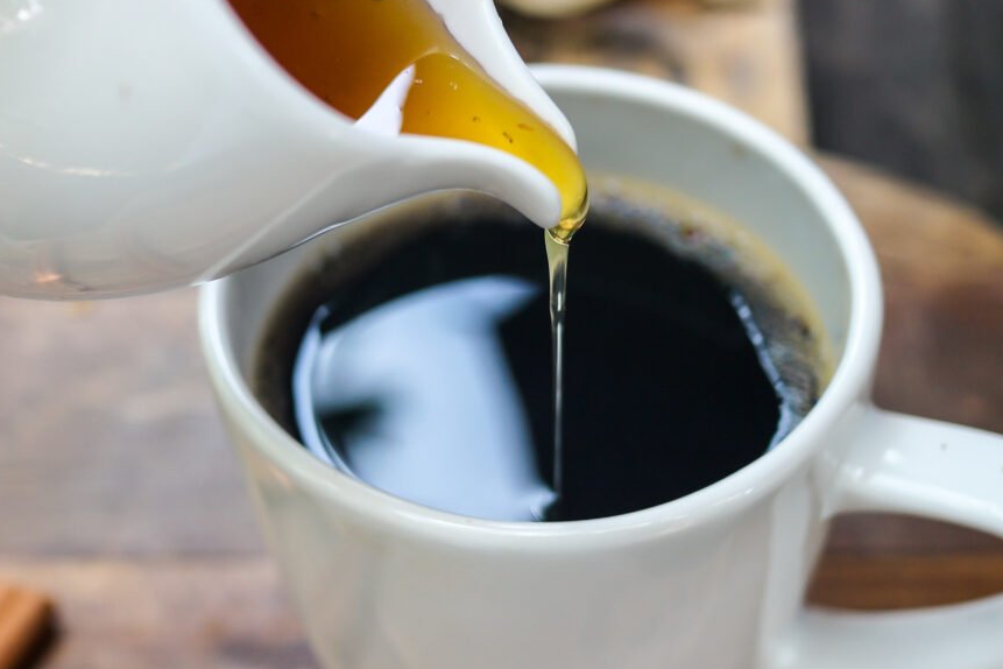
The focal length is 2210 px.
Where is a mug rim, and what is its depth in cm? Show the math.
Location: (642, 518)
Edge pixels: (284, 472), (874, 255)
Span in the image = sqrt((874 - 284)**2 + (472 - 255)**2) = 629 px
Physical span ~ 7.8 cm
Distance from the camera = focal length * physical span / span in the image = 2210 * 7.8 / 629 = 27.4 cm
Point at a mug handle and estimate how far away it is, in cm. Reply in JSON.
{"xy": [975, 626], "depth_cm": 29.6}
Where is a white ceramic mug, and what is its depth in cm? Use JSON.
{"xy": [684, 571], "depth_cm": 26.8}
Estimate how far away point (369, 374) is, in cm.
32.5
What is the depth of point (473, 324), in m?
0.334
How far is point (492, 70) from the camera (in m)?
0.272
